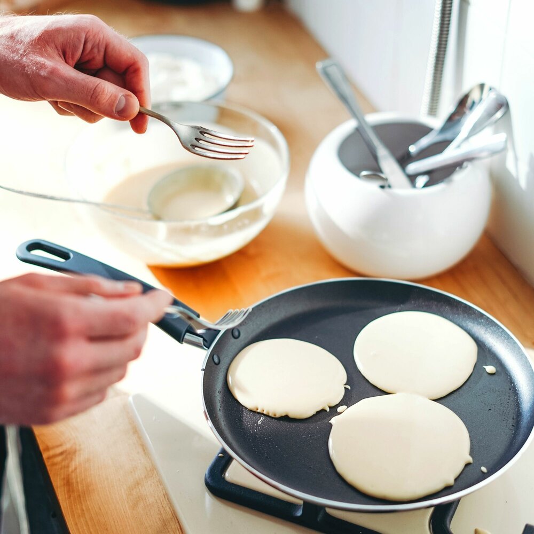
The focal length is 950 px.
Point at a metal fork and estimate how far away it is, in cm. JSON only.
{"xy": [206, 140], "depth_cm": 79.9}
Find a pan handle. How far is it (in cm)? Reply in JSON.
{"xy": [98, 268], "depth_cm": 77.5}
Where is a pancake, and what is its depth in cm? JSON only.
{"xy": [399, 446], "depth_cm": 73.2}
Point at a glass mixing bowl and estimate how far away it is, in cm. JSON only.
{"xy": [160, 155], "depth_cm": 104.3}
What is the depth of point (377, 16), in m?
1.146
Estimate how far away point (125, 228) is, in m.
0.896
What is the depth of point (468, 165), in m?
0.884
